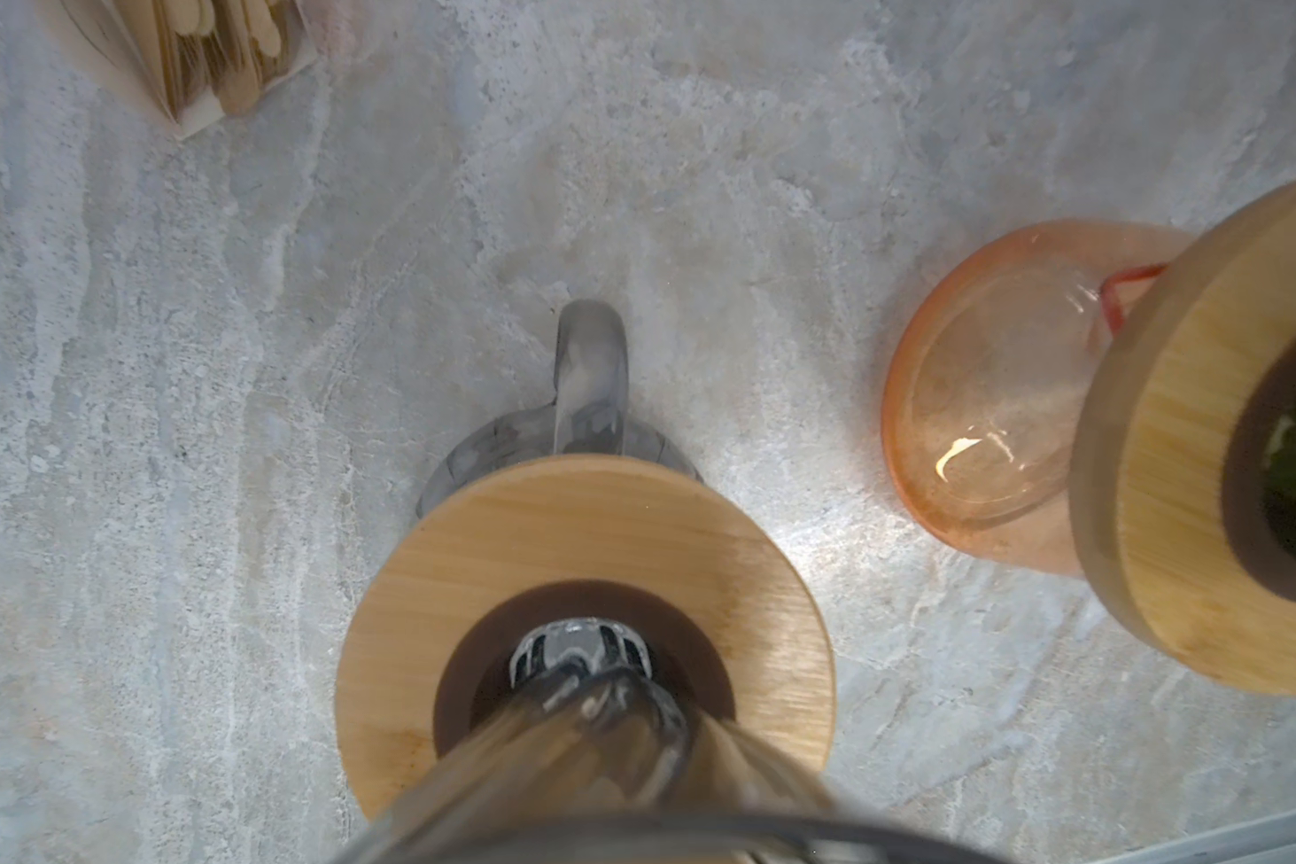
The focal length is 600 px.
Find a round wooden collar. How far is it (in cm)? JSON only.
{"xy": [1251, 312], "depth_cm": 10.8}
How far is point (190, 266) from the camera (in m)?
0.20
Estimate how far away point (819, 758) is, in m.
0.12
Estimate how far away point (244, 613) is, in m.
0.23
